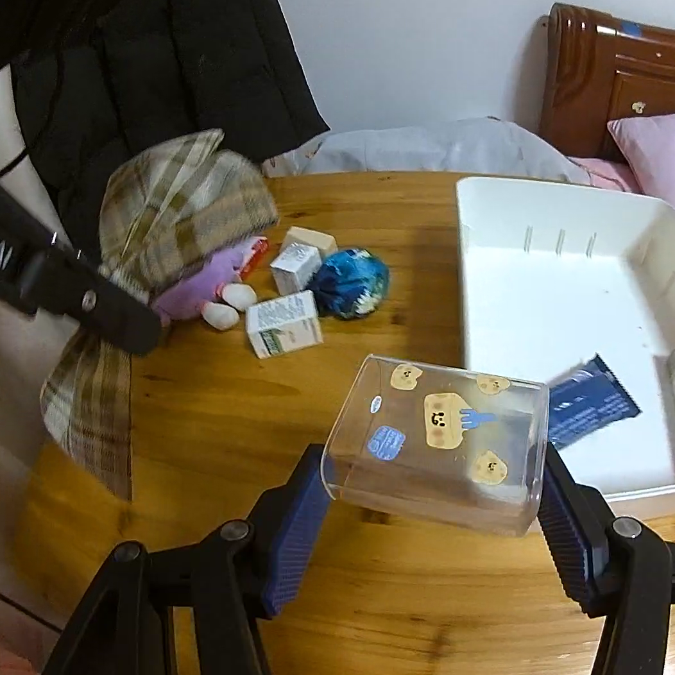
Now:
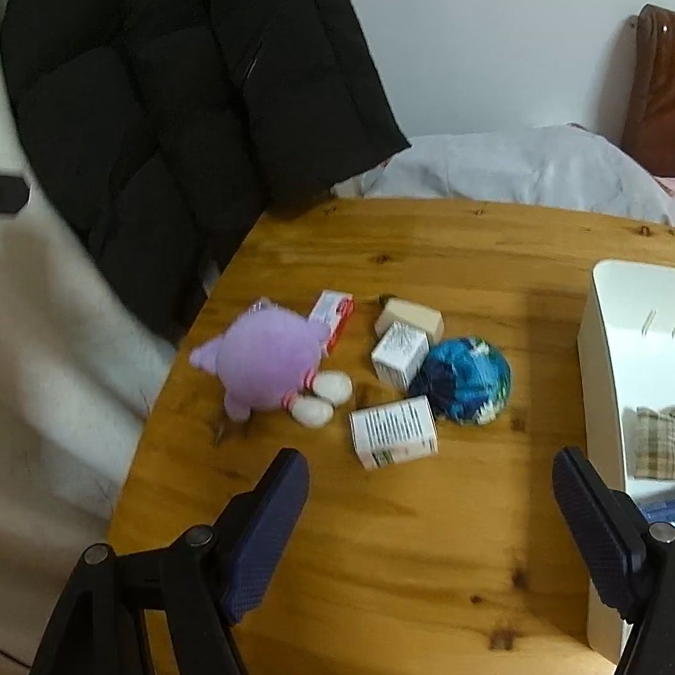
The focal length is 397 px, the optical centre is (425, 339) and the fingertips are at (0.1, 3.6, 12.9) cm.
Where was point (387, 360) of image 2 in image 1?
[282, 267]
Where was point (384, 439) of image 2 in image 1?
[271, 321]
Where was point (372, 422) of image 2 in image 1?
[263, 310]
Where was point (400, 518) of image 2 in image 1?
[287, 396]
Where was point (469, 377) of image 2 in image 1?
[349, 274]
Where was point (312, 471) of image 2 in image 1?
[216, 364]
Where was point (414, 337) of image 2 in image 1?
[307, 250]
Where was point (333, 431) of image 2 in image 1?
[238, 334]
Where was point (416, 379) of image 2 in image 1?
[308, 284]
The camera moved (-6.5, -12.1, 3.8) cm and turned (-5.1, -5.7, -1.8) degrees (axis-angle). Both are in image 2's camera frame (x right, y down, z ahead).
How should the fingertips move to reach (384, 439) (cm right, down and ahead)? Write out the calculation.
Match in image 1: (271, 321)
Lens distortion: small
Without the rotation = (271, 321) rotated by (5.1, 5.7, 1.8) degrees = (315, 282)
Parallax in y = 282 − 439 = -157 px
Pixels from centre = 282 − 339 = -57 px
Depth = (focal length × move down − pixels from centre × move ahead) ÷ parallax = (397 × (-12.1) − (-57) × 3.8) ÷ (-157) = (-4803.7 − (-216.6)) ÷ (-157) = -4587.1 ÷ (-157) = 29.2 cm
Right of the camera ≈ -3.1 cm
Down from the camera ≈ 7.6 cm
Offset = (right, down, depth) − fingertips = (-3.1, 7.6, 29.2) − (0.1, 3.6, 12.9) = (-3.2, 4.0, 16.3) cm
Is that point where the fingertips would close? no
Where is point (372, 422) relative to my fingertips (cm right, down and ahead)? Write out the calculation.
Match in image 1: (263, 310)
Lens distortion: small
Without the rotation = (263, 310) rotated by (5.1, 5.7, 1.8) degrees = (307, 271)
Parallax in y = 271 − 422 = -151 px
Pixels from centre = 271 − 339 = -68 px
Depth = (focal length × move down − pixels from centre × move ahead) ÷ parallax = (397 × (-12.1) − (-68) × 3.8) ÷ (-151) = (-4803.7 − (-258.4)) ÷ (-151) = -4545.3 ÷ (-151) = 30.1 cm
Right of the camera ≈ -4.1 cm
Down from the camera ≈ 6.5 cm
Offset = (right, down, depth) − fingertips = (-4.1, 6.5, 30.1) − (0.1, 3.6, 12.9) = (-4.2, 2.9, 17.2) cm
Is that point where the fingertips would close? no
